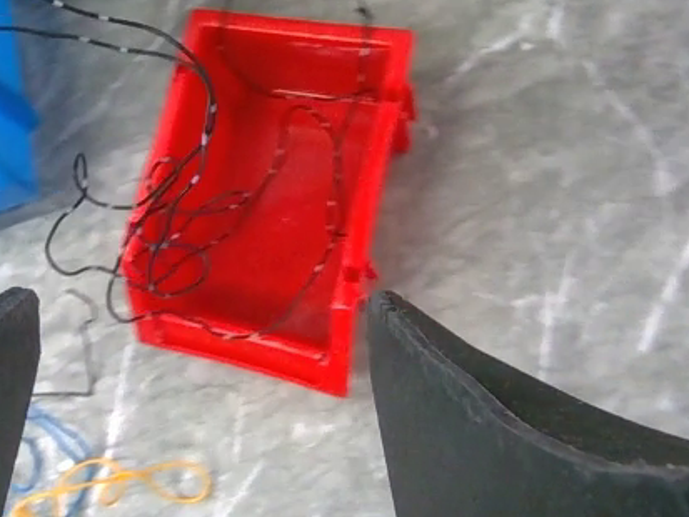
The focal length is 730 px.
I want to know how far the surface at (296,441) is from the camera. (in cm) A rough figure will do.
Roughly 40 cm
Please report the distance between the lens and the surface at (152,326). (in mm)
Roughly 383 mm
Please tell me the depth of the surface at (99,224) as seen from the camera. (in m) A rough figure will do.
Roughly 0.44 m
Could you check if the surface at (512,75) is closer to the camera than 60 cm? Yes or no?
Yes
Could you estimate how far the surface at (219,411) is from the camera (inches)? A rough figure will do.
Roughly 16 in
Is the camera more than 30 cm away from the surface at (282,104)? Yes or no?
Yes
